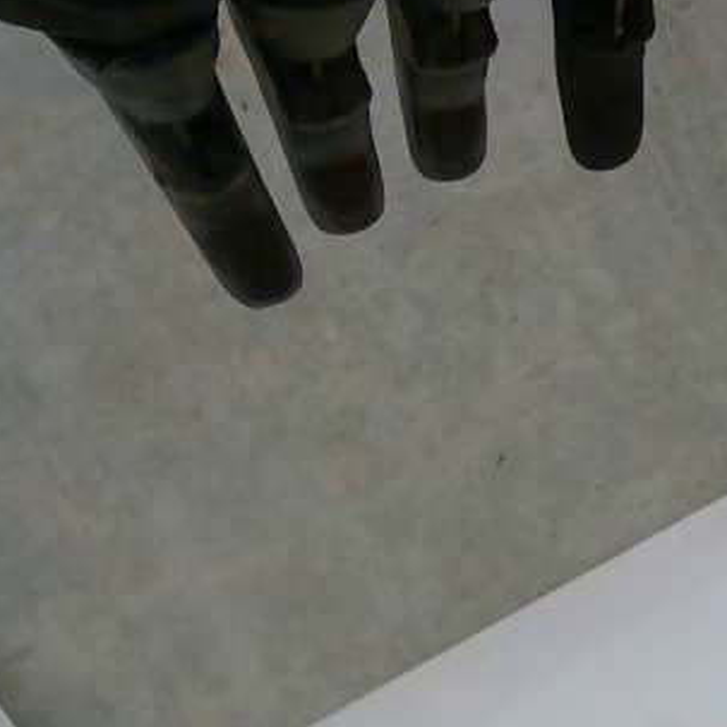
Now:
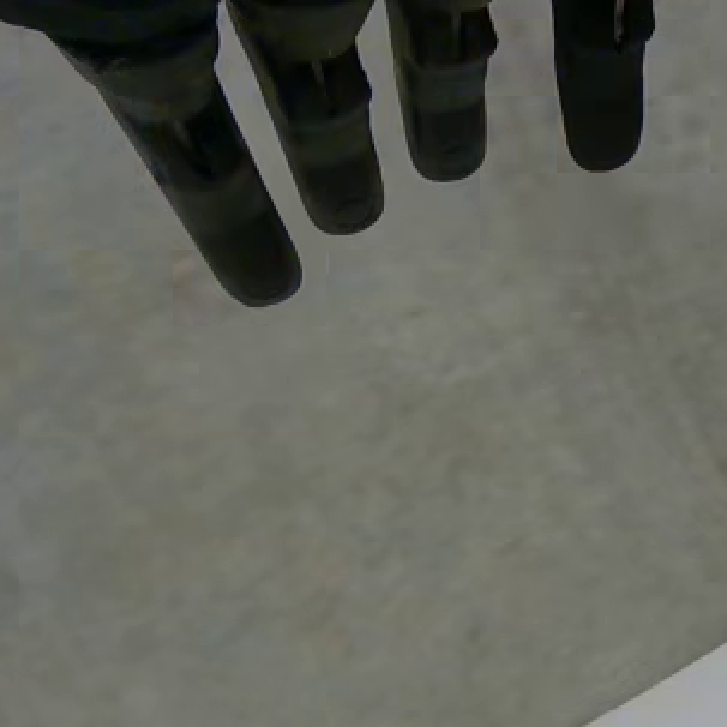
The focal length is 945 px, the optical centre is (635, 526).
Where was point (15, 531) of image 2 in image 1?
[31, 336]
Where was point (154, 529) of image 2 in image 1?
[174, 338]
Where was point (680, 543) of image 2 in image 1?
[715, 373]
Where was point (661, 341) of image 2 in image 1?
[700, 158]
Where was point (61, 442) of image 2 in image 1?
[75, 243]
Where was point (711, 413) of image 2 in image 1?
out of view
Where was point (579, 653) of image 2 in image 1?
[610, 483]
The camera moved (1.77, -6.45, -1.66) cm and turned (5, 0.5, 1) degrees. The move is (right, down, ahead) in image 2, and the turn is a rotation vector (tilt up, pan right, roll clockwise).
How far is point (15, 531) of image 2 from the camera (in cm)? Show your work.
Same point in image 1: (31, 336)
Lens distortion: too large to triangulate
Depth by eye ≈ 60.6 cm
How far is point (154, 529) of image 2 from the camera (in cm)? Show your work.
Same point in image 1: (174, 338)
Lens distortion: small
With the camera's turn undone = (174, 338) rotated by (-5, -0.5, -1) degrees = (167, 430)
Parallax in y = 430 - 529 = -99 px
Pixels from centre = 430 - 526 = -96 px
Depth = (focal length × move down - pixels from centre × move ahead) / parallax = (945 × (-6.45) - (-96) × (-1.66)) / (-99) = (-6095.25 - 159.36) / (-99) = -6254.61 / (-99) = 63.2 cm
